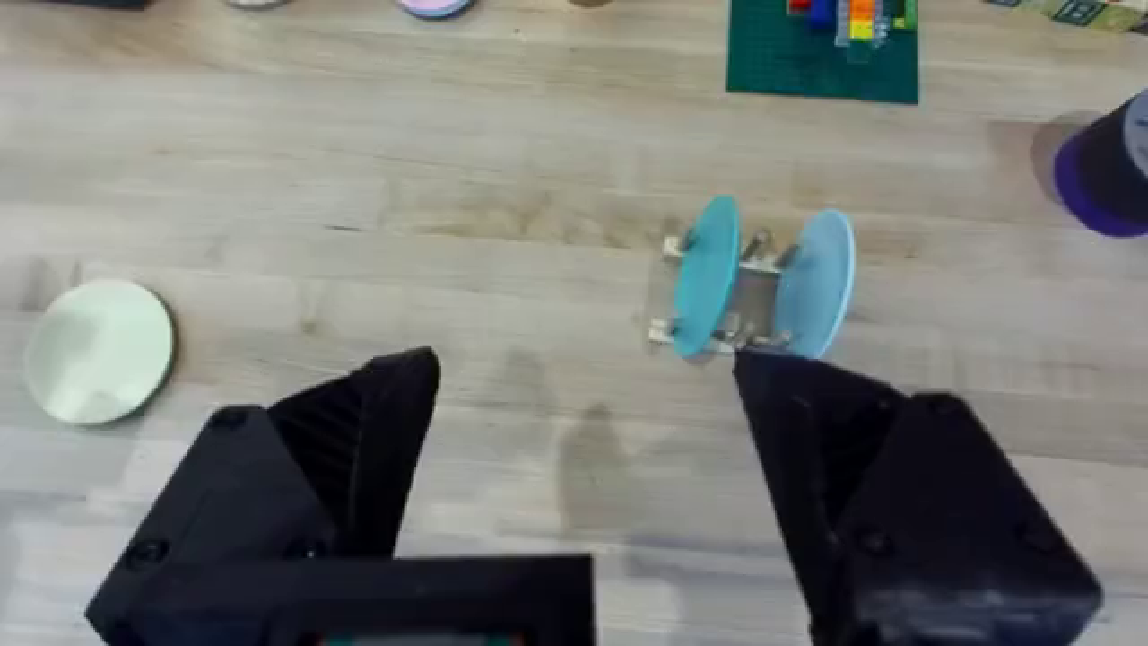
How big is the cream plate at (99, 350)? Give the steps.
Actual span ≈ 11.9 cm
Edges: (66, 422), (136, 283)
Apparent span = √((136 - 66)² + (422 - 283)²) = 156 px
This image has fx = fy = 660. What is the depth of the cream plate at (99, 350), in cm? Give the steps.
Distance = focal length · actual span / apparent span = 660 · 11.9 / 156 = 50.3 cm
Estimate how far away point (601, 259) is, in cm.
52.8
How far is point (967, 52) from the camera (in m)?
0.558
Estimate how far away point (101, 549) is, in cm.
48.8
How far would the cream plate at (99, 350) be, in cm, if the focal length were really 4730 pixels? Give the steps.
Distance = focal length · actual span / apparent span = 4730 · 11.9 / 156 = 360.8 cm
